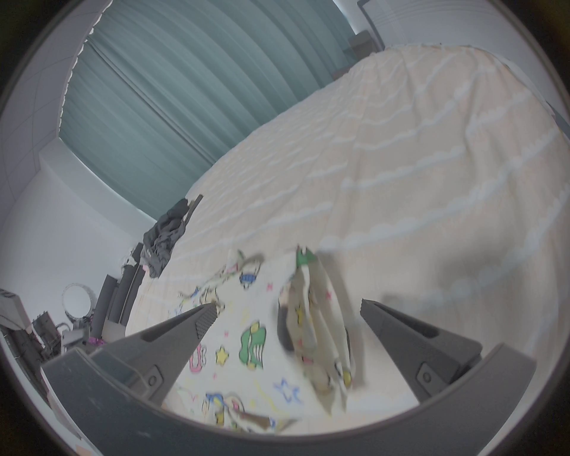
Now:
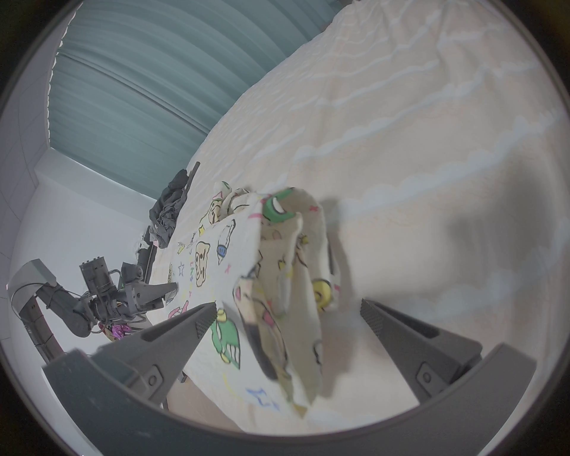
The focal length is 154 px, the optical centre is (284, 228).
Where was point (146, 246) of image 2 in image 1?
[133, 263]
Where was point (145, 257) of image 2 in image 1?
[130, 274]
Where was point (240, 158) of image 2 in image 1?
[251, 214]
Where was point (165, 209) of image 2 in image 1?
[161, 238]
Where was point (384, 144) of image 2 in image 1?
[409, 251]
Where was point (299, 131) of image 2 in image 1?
[319, 206]
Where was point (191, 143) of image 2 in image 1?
[195, 169]
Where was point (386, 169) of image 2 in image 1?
[409, 280]
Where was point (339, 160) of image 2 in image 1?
[364, 259]
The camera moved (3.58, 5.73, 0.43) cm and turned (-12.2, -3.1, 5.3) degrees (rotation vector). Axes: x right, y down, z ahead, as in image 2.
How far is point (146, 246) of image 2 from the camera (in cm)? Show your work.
Same point in image 1: (133, 263)
Lens distortion: too large to triangulate
Depth by eye ≈ 180.9 cm
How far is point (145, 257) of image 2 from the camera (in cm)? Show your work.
Same point in image 1: (130, 274)
Lens distortion: too large to triangulate
Depth by eye ≈ 174.8 cm
